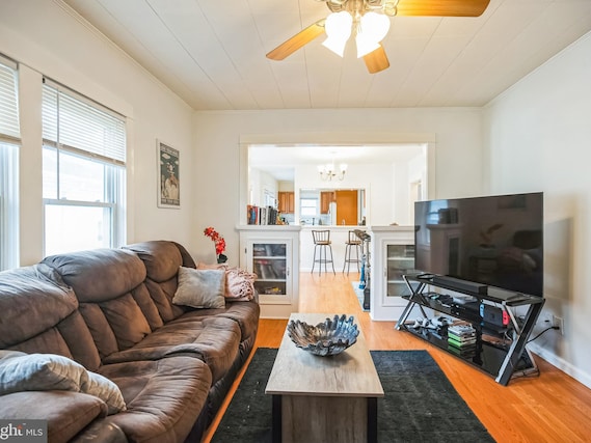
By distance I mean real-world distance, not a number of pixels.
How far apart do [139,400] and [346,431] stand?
0.96 m

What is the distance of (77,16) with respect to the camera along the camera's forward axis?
76.6 inches

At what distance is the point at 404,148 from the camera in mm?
5327

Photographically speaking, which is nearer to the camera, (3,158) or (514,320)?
(3,158)

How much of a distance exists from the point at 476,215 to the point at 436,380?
4.63 ft

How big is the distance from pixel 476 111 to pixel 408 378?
3.06 m

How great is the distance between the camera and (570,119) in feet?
7.14

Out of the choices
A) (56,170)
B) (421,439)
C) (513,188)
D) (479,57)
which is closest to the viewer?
(421,439)

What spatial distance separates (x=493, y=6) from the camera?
5.74 feet

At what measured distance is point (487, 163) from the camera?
3282 millimetres

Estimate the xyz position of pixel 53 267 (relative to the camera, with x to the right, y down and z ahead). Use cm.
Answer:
(-133, 25, 168)

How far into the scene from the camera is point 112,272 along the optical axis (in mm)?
1897

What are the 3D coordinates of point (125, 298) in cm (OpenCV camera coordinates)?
(-113, 51, 201)

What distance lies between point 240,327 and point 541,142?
2.98m

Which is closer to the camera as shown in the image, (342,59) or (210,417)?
(210,417)

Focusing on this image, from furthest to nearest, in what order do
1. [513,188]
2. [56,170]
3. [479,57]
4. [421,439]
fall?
1. [513,188]
2. [479,57]
3. [56,170]
4. [421,439]

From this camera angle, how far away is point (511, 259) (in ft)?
7.42

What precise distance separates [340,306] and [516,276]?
2.29 meters

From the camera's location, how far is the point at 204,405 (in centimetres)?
151

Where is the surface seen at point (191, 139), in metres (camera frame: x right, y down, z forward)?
(-1.27, -1.01, 3.67)

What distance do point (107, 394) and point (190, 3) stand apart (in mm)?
2114

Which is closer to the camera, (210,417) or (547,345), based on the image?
(210,417)

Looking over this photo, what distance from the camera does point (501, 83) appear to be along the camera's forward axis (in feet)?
9.12
